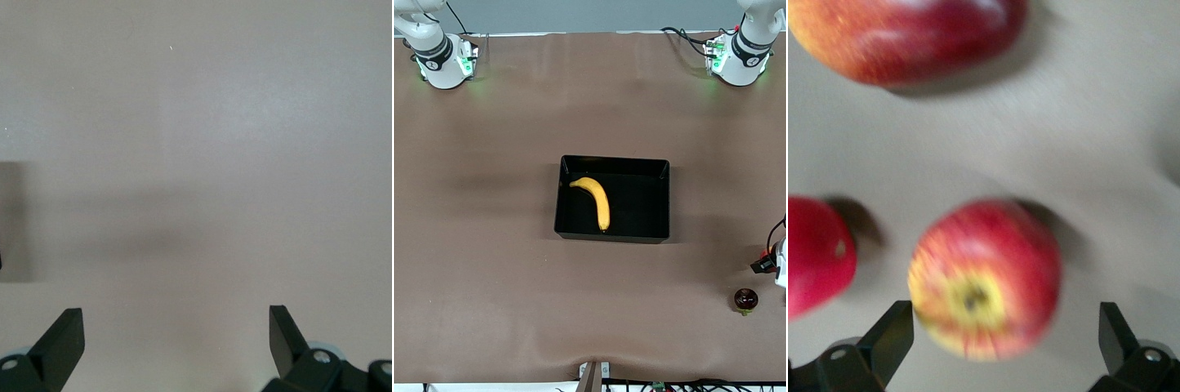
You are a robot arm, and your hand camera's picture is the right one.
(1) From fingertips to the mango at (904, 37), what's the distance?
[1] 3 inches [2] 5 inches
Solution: 2
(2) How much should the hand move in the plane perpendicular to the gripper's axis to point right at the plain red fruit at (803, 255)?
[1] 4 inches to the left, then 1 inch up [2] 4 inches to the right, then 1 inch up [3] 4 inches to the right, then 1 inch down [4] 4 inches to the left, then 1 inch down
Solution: 1
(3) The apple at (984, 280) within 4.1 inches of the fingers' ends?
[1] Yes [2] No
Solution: 1
